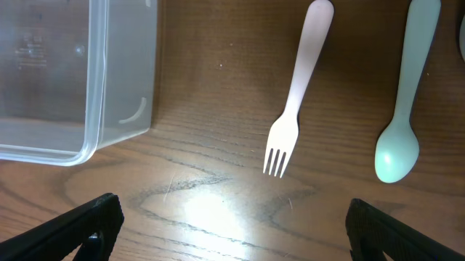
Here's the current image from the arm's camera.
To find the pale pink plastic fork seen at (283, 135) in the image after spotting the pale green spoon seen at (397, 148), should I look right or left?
left
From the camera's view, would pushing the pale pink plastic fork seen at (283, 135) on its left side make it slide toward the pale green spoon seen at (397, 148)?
yes
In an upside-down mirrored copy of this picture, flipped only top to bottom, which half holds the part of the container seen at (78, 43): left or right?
left
